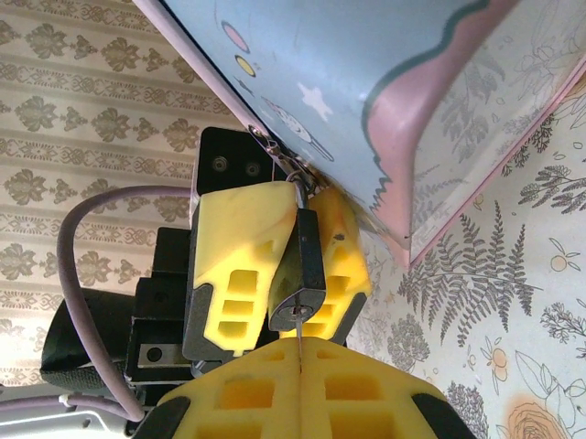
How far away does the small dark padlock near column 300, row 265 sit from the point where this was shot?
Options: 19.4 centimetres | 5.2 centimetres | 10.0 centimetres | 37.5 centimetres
10.0 centimetres

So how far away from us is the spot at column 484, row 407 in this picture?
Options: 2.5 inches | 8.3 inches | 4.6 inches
8.3 inches

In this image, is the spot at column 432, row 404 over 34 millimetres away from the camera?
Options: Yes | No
Yes

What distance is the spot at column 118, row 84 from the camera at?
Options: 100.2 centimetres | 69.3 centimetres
69.3 centimetres

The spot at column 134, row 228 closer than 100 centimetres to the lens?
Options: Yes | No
Yes

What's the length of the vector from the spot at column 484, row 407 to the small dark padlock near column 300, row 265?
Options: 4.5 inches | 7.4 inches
7.4 inches

